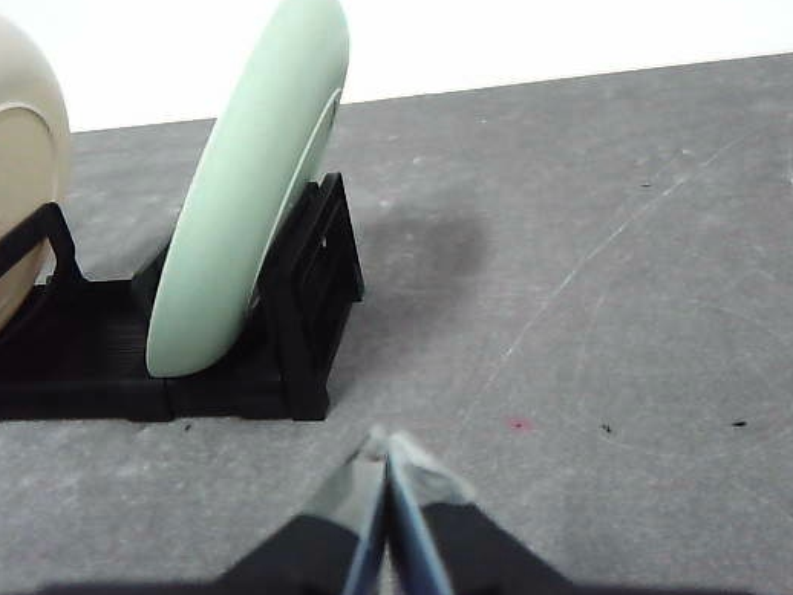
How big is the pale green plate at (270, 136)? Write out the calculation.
Real span ~ 17.5 cm
Edges: (154, 375), (338, 4)
Span in pixels = sqrt((338 - 154)**2 + (375 - 4)**2) = 414 px
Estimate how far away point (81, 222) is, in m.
0.582
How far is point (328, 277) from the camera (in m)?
0.360
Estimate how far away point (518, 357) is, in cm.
34.4
